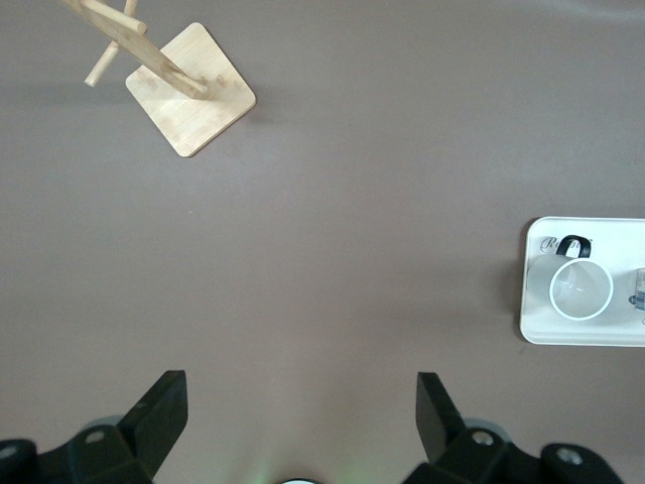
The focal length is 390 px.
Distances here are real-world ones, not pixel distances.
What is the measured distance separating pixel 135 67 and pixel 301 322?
20.16 inches

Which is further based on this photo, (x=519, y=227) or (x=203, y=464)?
(x=203, y=464)

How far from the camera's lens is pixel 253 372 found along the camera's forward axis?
696mm

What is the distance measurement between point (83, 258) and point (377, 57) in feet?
1.995

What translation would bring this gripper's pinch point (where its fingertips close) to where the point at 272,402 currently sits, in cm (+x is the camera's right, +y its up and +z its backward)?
(-8.5, -22.0, -53.8)

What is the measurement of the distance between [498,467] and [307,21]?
68.4cm

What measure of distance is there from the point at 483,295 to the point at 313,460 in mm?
427

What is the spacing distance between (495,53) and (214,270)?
1.939ft

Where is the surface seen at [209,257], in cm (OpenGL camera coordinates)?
(-20.2, -2.0, -67.5)

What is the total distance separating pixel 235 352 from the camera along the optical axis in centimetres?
69.3

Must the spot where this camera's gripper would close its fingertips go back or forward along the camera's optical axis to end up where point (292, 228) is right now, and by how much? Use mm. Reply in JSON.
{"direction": "forward", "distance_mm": 503}

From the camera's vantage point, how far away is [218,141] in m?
0.654

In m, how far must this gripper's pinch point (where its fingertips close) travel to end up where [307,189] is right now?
0.521

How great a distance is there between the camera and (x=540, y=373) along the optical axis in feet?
2.257

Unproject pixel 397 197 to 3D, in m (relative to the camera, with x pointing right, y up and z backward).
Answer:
(0.121, 0.083, -0.659)

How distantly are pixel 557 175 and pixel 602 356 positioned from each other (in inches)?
12.96

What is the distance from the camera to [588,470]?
9.0cm

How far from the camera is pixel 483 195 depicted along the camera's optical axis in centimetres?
65.7

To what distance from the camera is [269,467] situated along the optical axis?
2.348 feet

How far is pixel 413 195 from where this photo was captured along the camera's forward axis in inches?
25.93

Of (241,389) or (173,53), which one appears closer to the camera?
(173,53)

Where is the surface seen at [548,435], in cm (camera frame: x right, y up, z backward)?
(40.3, -34.1, -70.0)

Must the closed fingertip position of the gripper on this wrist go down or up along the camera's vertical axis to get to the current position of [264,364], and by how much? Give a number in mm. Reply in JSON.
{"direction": "down", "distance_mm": 148}

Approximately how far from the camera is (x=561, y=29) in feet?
2.050

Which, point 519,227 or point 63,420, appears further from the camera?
point 63,420
